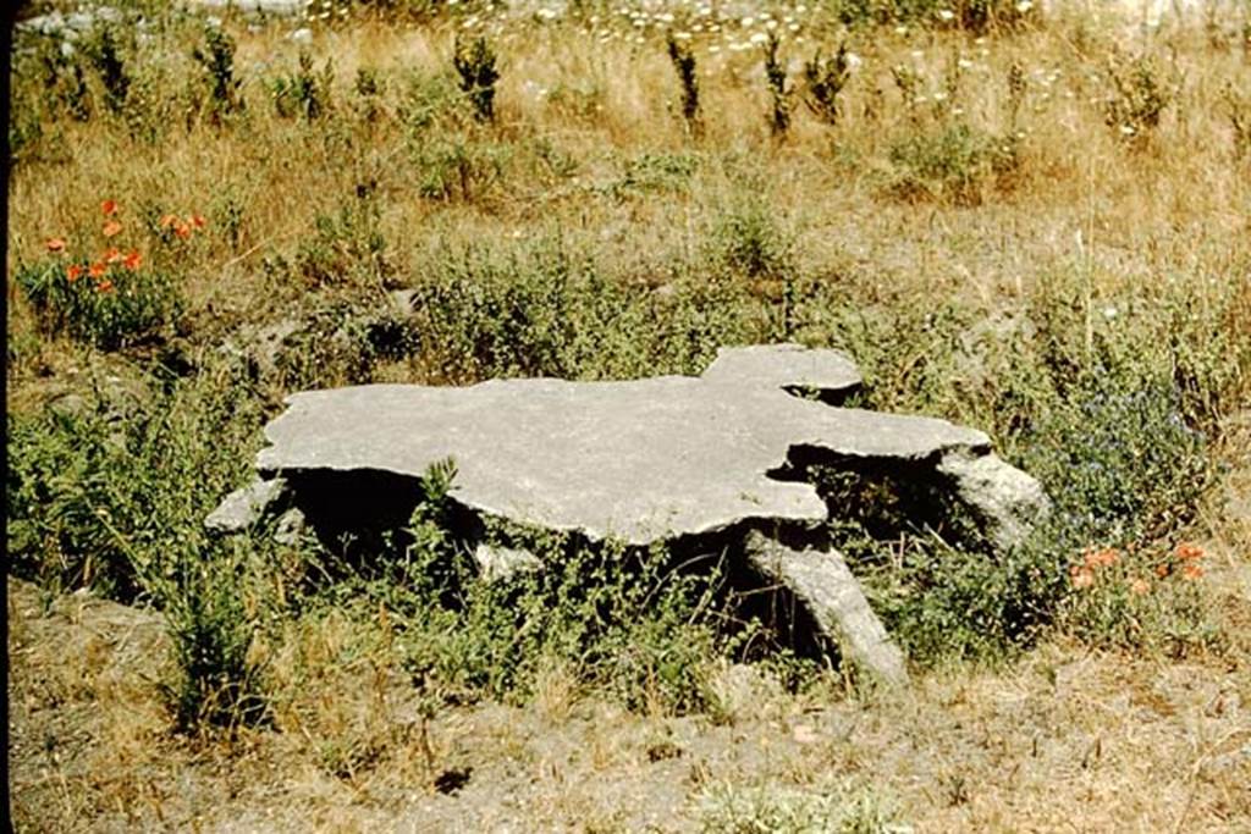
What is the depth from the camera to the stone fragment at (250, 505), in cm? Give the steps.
Edge pixels: (275, 477), (221, 532)
Real span across the line of sight ≈ 28.9 cm
Span in the image = √((275 − 221)² + (532 − 477)²) = 77 px
Focal length ≈ 1360 px
Depth = focal length × real span ÷ span in the image = 1360 × 28.9 ÷ 77 = 510.4 cm
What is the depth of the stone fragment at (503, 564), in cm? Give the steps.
Edge pixels: (472, 556), (543, 565)
Real span across the line of sight ≈ 24.1 cm
Span in the image = √((543 − 472)² + (565 − 556)²) = 72 px
Depth = focal length × real span ÷ span in the image = 1360 × 24.1 ÷ 72 = 455.2 cm
